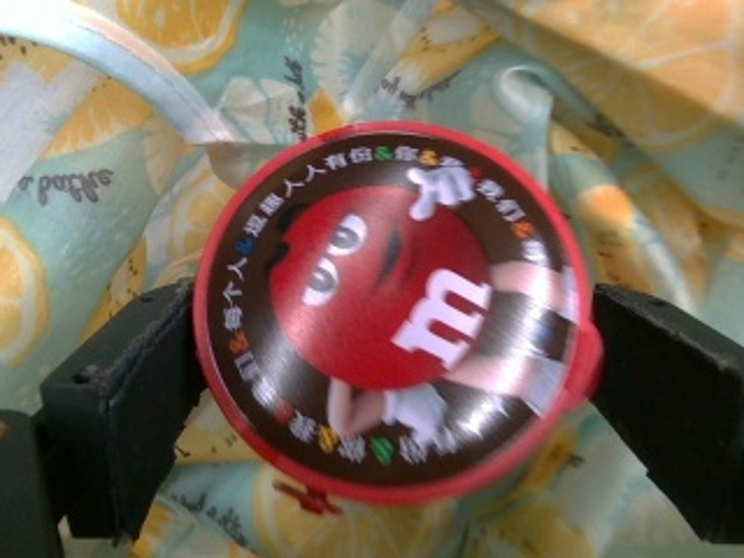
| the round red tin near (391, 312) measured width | 5.5 centimetres. |
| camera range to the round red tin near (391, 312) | 7.8 centimetres. |
